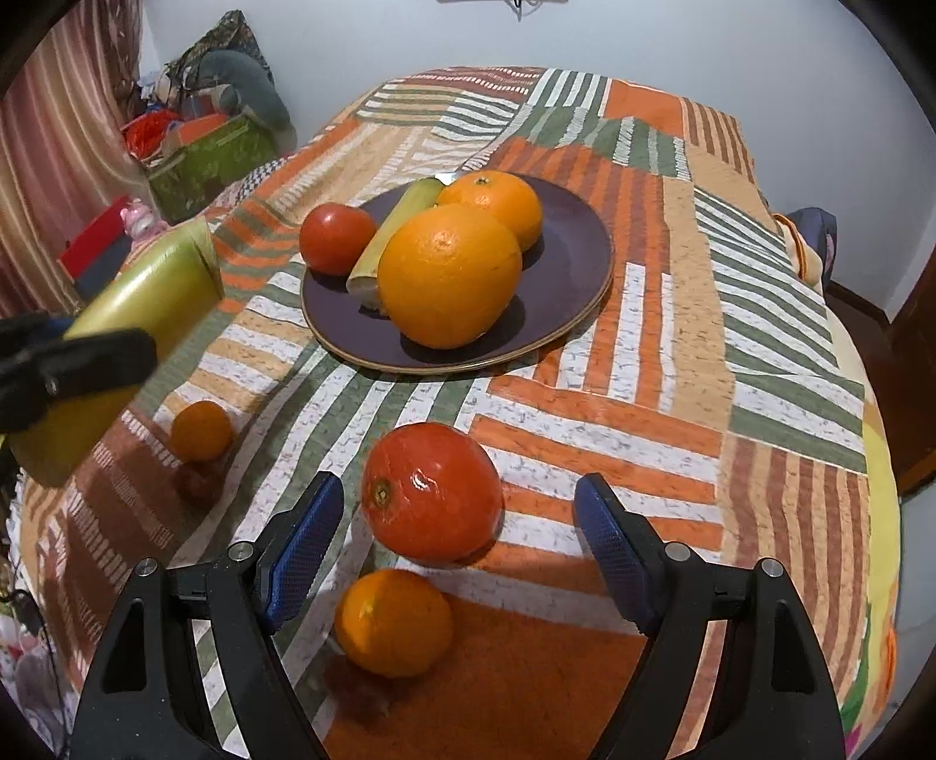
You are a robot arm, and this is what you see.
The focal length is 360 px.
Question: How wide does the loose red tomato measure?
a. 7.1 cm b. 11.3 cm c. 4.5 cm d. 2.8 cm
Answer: c. 4.5 cm

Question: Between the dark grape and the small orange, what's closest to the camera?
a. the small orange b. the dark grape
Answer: a. the small orange

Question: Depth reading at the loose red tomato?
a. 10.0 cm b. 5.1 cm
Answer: a. 10.0 cm

